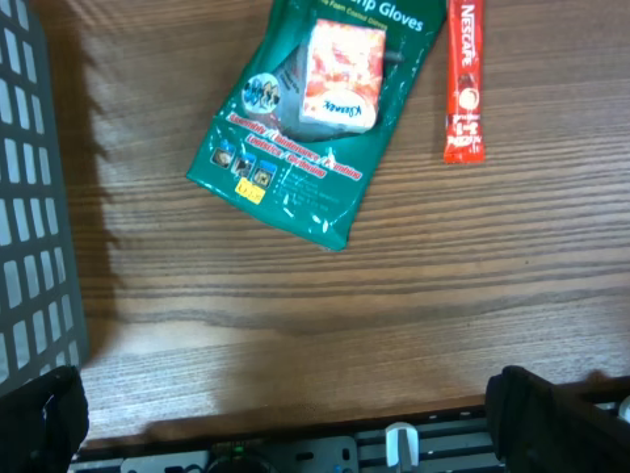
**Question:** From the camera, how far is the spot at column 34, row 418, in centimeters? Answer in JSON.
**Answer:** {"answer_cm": 7.5}

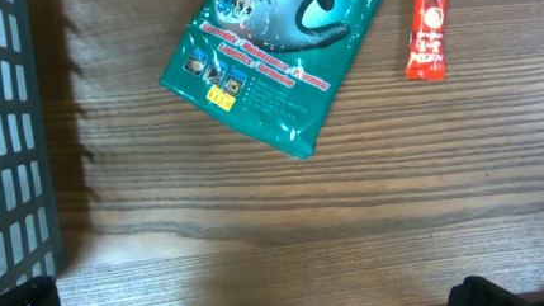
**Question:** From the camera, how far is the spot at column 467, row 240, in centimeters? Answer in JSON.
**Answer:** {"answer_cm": 37.5}

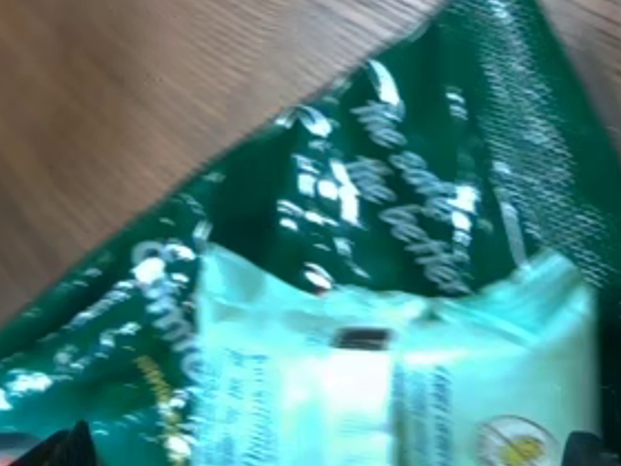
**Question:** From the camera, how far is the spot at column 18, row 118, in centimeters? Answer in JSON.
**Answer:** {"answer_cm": 23.0}

